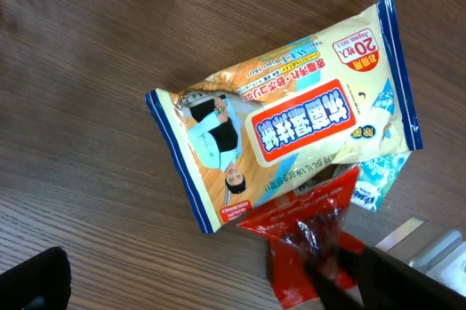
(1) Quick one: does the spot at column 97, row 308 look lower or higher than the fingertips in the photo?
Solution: The spot at column 97, row 308 is lower in the photo.
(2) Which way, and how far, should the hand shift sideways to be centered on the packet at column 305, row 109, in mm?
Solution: Just about 78 millimetres right.
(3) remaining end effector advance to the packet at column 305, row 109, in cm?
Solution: Around 16.7 centimetres to go.
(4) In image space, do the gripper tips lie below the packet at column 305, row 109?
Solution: Yes.
